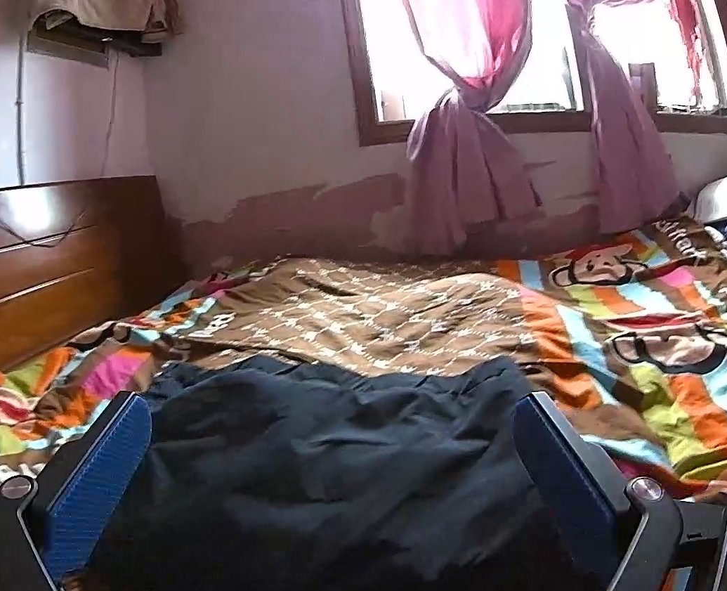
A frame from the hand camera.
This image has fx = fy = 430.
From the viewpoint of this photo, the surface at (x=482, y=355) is 0.7 m away.
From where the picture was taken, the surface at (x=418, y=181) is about 1.5 m away.
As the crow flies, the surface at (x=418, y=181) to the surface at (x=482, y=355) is 0.9 m.
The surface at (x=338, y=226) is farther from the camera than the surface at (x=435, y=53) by 0.3 m.
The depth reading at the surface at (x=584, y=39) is 1.3 m.
